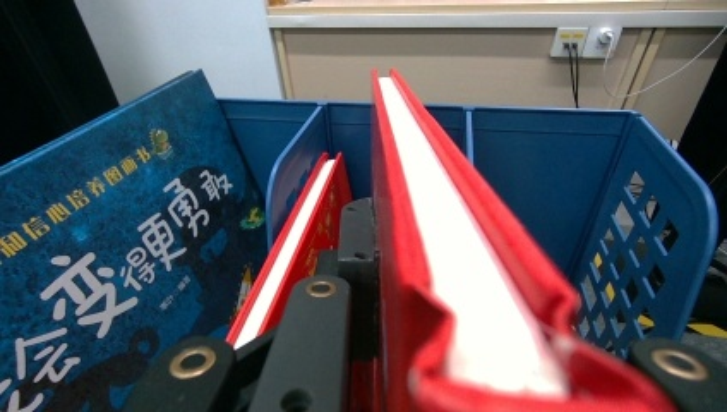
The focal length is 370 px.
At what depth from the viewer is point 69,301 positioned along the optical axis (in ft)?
0.49

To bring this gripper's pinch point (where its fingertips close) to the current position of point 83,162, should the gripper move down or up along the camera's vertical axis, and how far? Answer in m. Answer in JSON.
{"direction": "up", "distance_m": 0.025}

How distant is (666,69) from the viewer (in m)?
1.13

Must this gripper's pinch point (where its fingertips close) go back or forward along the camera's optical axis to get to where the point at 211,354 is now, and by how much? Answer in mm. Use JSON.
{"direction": "back", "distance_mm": 50}

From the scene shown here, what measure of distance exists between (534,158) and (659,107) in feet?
4.43

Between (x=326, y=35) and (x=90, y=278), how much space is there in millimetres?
1277

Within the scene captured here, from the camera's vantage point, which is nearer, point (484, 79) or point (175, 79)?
point (175, 79)

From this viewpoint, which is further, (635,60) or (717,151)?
(635,60)

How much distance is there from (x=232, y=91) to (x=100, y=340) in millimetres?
1471

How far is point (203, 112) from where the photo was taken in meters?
0.22

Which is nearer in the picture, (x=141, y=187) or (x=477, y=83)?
(x=141, y=187)

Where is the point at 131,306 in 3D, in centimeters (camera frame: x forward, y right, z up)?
(17.4, -10.9, -4.7)

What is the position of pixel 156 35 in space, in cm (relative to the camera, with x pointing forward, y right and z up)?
(139.5, -77.5, 64.4)

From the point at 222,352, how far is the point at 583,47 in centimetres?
134.4

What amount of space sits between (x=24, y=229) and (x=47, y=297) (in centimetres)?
2.8

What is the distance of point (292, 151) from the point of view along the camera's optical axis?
0.578ft

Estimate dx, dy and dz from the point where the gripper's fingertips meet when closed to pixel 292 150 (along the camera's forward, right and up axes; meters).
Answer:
(0.064, -0.042, 0.033)

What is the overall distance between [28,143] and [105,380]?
1660 mm

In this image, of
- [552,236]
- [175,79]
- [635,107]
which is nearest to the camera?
[175,79]

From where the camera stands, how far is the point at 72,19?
1156mm

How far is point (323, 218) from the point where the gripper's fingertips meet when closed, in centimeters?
7.8

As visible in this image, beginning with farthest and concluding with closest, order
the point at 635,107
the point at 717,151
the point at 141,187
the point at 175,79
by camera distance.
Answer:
1. the point at 635,107
2. the point at 717,151
3. the point at 175,79
4. the point at 141,187

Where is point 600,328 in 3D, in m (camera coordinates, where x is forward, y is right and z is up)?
(0.209, 0.135, -0.069)

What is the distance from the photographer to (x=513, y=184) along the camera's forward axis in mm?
221

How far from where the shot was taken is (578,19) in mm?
1070

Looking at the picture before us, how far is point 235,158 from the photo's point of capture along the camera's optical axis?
244 mm

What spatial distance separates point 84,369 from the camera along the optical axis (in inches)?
6.10
